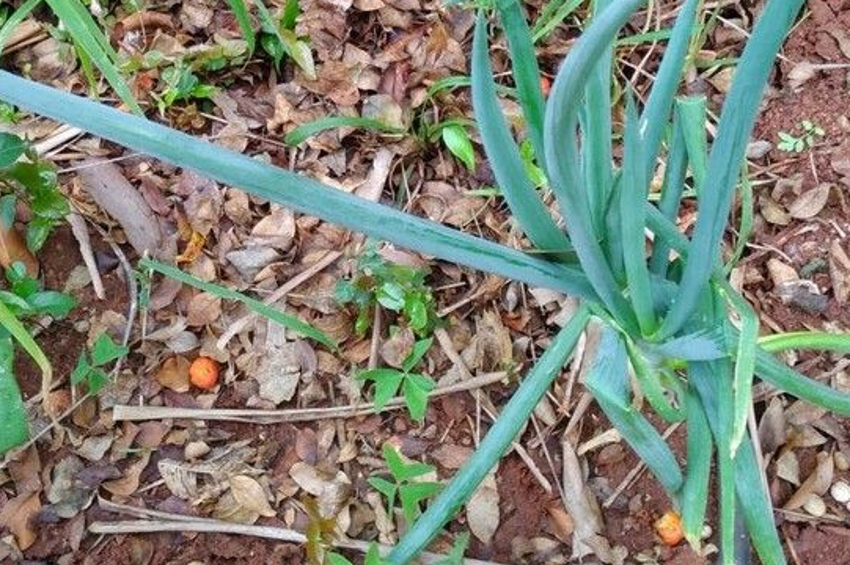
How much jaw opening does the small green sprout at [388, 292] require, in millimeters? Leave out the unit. 39
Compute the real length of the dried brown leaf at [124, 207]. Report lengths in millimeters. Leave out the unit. 47
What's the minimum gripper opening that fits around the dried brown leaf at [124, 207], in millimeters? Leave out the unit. 15
